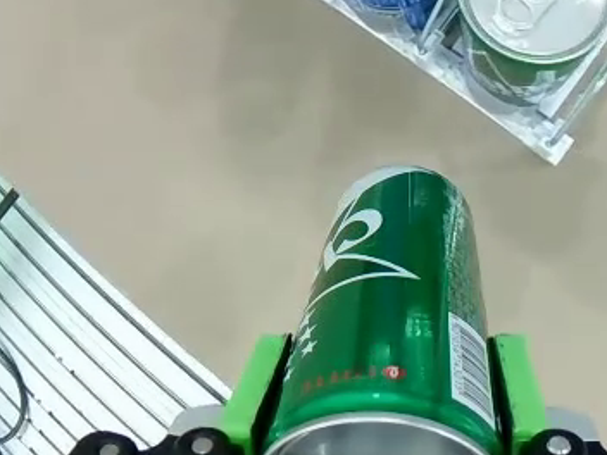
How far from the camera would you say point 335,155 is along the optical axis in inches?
13.47

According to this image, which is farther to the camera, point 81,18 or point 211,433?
point 81,18

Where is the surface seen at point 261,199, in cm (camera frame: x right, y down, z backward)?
(-2.4, -1.6, -35.6)

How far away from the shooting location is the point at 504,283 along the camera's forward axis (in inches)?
12.62

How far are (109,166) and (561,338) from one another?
28.9 cm

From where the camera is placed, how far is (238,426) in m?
0.11

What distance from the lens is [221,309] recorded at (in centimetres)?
36.6

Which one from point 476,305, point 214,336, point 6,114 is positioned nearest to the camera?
point 476,305

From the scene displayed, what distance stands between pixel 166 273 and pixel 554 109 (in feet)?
0.80

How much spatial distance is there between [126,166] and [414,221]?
26.2 cm

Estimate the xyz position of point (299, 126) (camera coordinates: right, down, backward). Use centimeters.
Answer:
(-0.3, -5.7, -34.7)

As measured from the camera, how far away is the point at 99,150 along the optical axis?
0.39 m

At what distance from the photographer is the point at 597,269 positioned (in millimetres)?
306

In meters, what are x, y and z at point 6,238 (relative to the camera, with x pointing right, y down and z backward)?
(-0.298, 0.014, -0.575)

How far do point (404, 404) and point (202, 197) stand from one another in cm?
28.2

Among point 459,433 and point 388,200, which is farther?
point 388,200

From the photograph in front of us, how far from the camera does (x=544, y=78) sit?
20.5 centimetres

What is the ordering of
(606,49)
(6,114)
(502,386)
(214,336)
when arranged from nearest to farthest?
(502,386) → (606,49) → (214,336) → (6,114)

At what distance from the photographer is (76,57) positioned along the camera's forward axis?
387mm

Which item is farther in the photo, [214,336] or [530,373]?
[214,336]

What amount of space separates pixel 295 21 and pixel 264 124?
0.06m

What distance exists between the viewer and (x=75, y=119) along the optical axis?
389mm

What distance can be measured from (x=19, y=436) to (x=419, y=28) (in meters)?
0.56
